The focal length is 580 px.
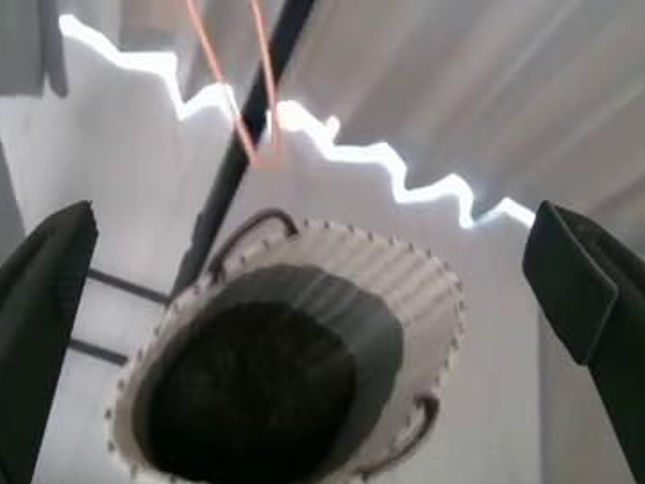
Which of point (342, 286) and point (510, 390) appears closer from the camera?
point (342, 286)

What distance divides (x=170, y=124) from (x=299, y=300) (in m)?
0.563

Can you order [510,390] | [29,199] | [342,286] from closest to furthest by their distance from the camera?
[342,286]
[29,199]
[510,390]

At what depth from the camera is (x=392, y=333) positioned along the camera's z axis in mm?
989

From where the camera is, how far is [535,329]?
146.4 cm

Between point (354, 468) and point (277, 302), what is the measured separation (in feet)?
1.316

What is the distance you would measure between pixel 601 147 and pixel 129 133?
1.032 metres

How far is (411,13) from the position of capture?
3.566 feet

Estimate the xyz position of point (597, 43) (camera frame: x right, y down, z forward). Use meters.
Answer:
(0.488, -0.354, 1.063)

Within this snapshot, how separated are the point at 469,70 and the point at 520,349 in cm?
66.9

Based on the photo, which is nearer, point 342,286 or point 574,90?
point 342,286

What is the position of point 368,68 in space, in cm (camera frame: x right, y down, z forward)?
(9.6, -36.5, 122.0)

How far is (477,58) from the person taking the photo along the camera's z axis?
1.146 metres

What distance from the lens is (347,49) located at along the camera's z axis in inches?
46.77

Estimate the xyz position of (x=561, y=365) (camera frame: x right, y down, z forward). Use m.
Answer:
(0.556, 0.287, 1.398)

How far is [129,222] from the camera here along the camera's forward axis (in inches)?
47.07

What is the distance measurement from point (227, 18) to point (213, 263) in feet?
2.134

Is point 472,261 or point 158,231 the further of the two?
point 472,261

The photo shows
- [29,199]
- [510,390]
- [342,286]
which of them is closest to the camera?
[342,286]

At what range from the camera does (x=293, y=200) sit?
1357 millimetres

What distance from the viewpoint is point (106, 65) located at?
1317mm

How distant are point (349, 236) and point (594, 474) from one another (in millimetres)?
787

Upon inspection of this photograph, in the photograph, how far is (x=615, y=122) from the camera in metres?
1.204
